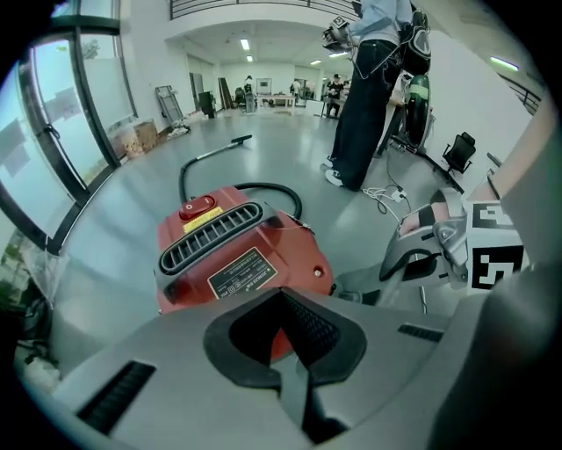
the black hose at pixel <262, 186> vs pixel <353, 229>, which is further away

Out of the black hose at pixel <262, 186> and pixel <353, 229>, the one further from the camera is the black hose at pixel <262, 186>.

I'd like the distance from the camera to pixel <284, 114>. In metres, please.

The camera sees pixel <284, 114> at a depth of 2.732 metres.

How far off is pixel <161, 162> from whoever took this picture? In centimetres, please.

The estimated depth of pixel <161, 162> from the camera is 117.5 centimetres.

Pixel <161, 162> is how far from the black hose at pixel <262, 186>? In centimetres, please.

Taking depth into account, the black hose at pixel <262, 186> and pixel <161, 162> are 141.3 centimetres apart.

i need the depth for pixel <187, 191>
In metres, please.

The estimated depth of pixel <187, 191> from the camera is 0.830 metres.

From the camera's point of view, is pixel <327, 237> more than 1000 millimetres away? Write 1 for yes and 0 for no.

0

